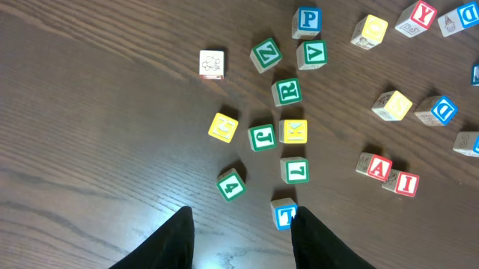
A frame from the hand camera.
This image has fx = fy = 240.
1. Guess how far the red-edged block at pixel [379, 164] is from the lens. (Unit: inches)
12.7
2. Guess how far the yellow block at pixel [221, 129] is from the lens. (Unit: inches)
12.1
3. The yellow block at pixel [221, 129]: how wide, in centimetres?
3.0
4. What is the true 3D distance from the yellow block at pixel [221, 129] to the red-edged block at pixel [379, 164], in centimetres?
21.5
